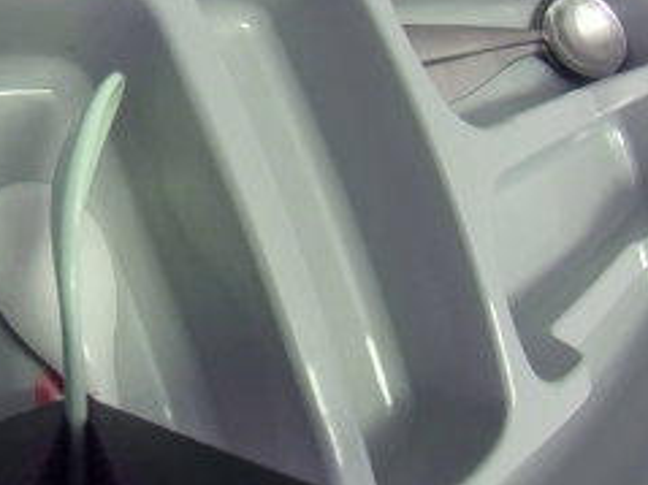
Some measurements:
In this image, the depth of the metal spoon at (570, 36) is roughly 27.9 centimeters.
Between the point at (462, 112) and the point at (500, 448), the one lying at greater depth is the point at (462, 112).
In the comparison between the point at (546, 350) and the point at (337, 459), the closer to the camera is the point at (337, 459).
Looking at the point at (52, 98) and the point at (573, 177), what sits nearer the lens is the point at (52, 98).
